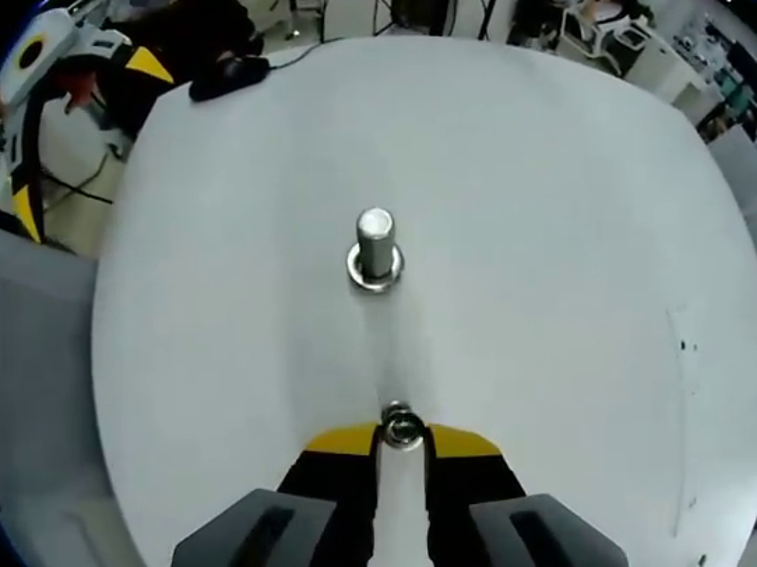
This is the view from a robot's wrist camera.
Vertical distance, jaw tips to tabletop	46 millimetres.
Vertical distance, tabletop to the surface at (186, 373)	0 millimetres.
